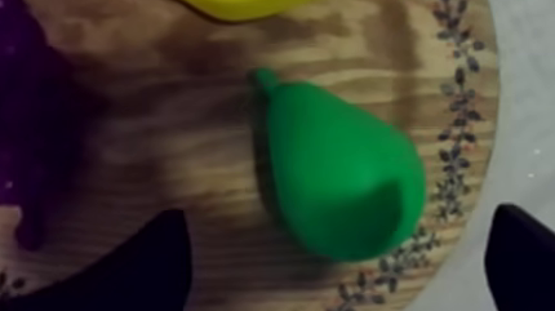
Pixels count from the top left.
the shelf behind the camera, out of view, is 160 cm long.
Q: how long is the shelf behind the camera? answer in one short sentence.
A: the shelf is 160 cm long.
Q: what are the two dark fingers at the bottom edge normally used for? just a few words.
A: grabbing and holding things
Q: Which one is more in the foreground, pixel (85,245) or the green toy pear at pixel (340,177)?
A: The green toy pear at pixel (340,177) is in front.
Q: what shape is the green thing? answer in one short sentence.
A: it's shaped like a pear, with a rounded bottom and a narrow top.
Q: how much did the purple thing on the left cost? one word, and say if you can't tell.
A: unknown
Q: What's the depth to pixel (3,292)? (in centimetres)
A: Pixel (3,292) sits about 23.0 cm away.
